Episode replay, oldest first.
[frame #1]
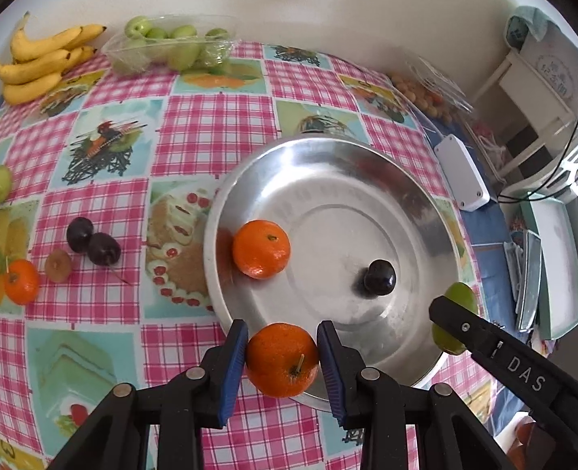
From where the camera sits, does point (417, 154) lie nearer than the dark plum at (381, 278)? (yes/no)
No.

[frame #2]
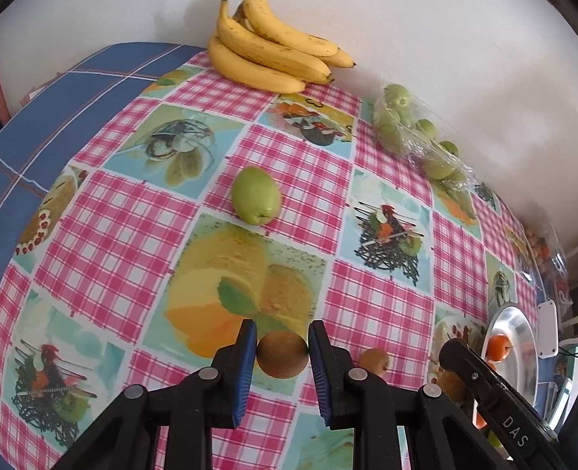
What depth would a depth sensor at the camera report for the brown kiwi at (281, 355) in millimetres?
The camera is 103mm from the brown kiwi at (281, 355).

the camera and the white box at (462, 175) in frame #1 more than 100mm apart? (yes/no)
Yes.

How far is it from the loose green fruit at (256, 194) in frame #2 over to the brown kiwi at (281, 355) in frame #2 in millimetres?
~118mm

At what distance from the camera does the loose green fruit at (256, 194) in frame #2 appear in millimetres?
The loose green fruit at (256, 194) in frame #2 sits about 183mm away.

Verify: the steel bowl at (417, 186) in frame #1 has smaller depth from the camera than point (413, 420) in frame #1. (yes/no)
No.

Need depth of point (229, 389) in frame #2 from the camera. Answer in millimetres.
The depth is 64mm.

